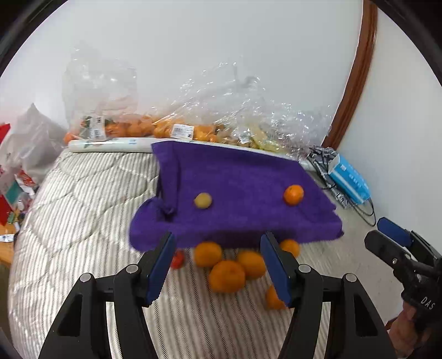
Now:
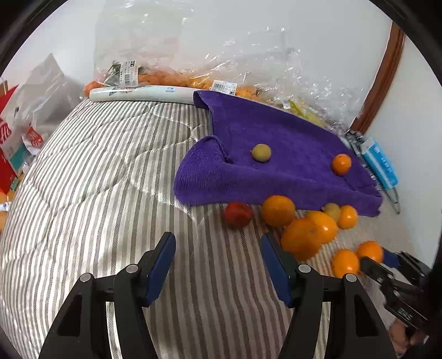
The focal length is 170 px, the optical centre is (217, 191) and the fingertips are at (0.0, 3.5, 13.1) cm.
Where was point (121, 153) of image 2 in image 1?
[94, 208]
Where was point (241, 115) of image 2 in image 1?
[194, 161]
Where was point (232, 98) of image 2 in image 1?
[186, 145]
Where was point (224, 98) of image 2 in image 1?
[177, 148]
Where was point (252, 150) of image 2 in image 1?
[195, 200]
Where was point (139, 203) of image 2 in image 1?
[107, 250]
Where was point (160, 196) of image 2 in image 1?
[122, 244]
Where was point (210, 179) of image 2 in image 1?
[150, 235]
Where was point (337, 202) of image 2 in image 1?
[285, 235]
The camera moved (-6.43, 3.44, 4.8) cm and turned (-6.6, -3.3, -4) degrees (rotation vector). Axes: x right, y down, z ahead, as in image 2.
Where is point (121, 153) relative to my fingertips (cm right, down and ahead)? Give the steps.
Match in image 1: (94, 208)
Lens distortion: too large to triangulate
Depth ≈ 17.8 cm
Right of the camera ≈ -11.5 cm
Down from the camera ≈ -4.5 cm
Offset = (right, down, depth) − fingertips = (-11.5, -4.5, 17.8) − (0.0, 3.5, 13.1) = (-11.5, -8.0, 4.7) cm
Is that point where the fingertips would close? no
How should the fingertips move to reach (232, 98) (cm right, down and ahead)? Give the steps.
Match in image 1: (186, 145)
Lens distortion: too large to triangulate
Depth ≈ 27.7 cm
Right of the camera ≈ 2.8 cm
Down from the camera ≈ -17.0 cm
Offset = (right, down, depth) − fingertips = (2.8, -17.0, 27.7) − (0.0, 3.5, 13.1) = (2.8, -20.5, 14.6) cm
Is that point where the fingertips would close? no
